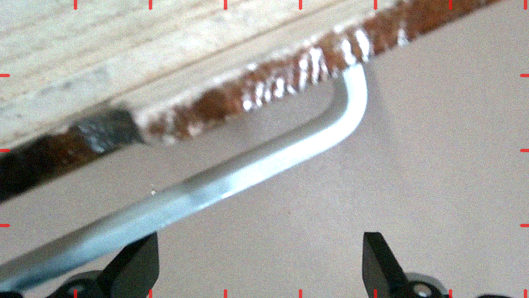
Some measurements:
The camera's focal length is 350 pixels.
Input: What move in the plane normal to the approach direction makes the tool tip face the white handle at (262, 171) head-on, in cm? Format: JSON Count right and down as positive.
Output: {"right_cm": 0.3, "down_cm": -4.5}
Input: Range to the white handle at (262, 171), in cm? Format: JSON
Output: {"estimate_cm": 13.5}
